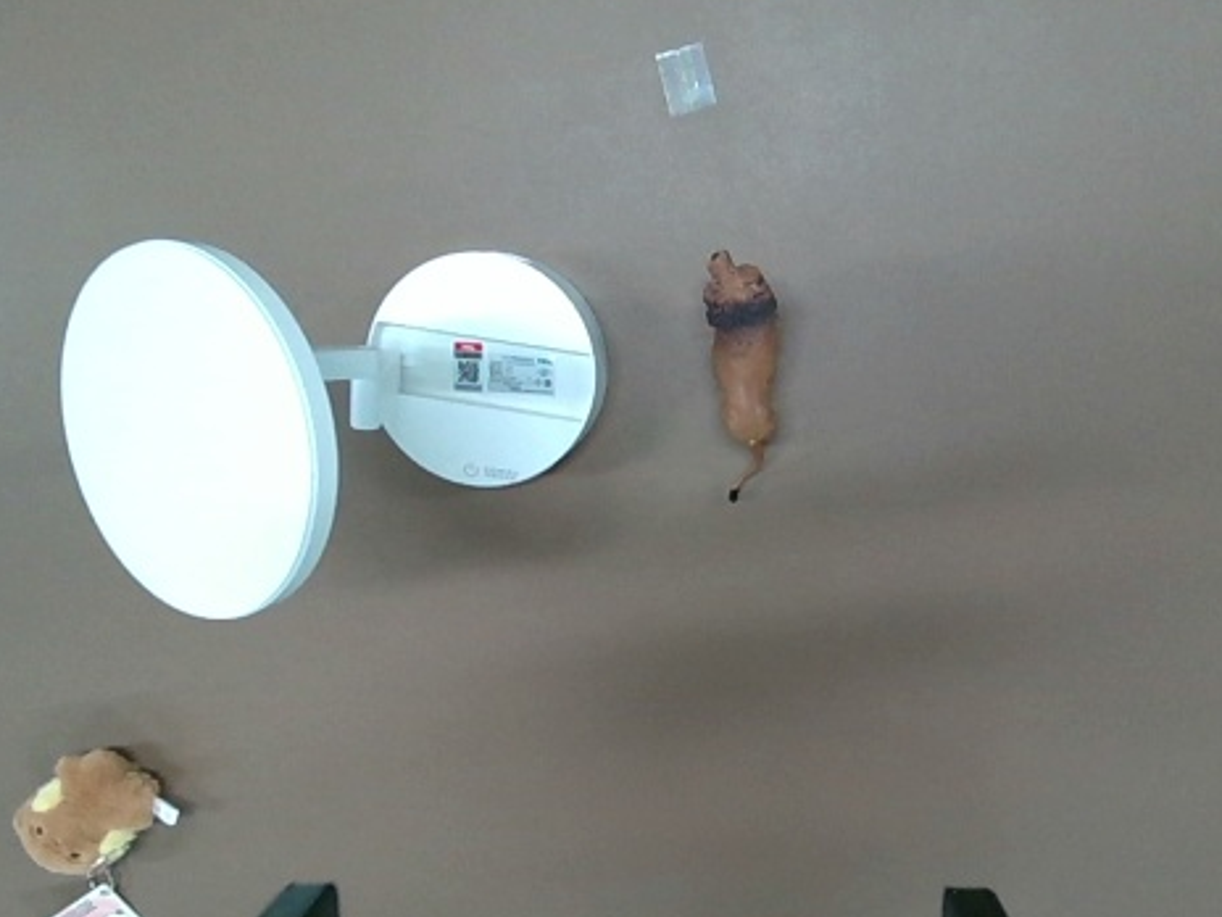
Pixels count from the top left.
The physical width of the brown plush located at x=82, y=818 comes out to 7.8 centimetres.
